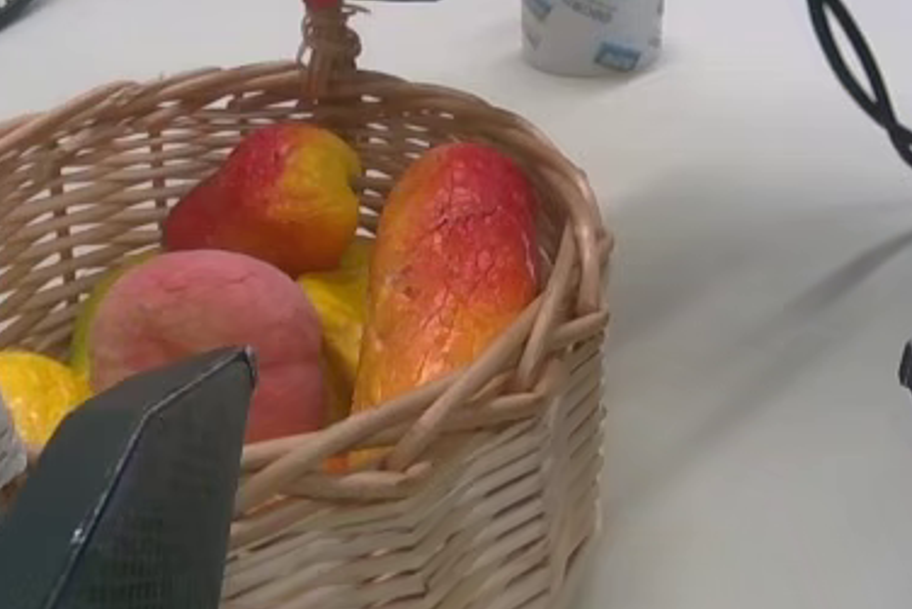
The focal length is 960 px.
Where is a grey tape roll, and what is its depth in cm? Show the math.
Pixel: (593, 10)
Edges: (522, 15), (663, 15)
Size in pixels = 663 - 522 = 141 px
Physical size ≈ 8.2 cm
Distance = focal length × physical size / size in pixels = 960 × 8.2 / 141 = 55.8 cm
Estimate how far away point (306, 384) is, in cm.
23.9
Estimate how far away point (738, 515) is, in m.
0.291
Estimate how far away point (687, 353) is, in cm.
35.5
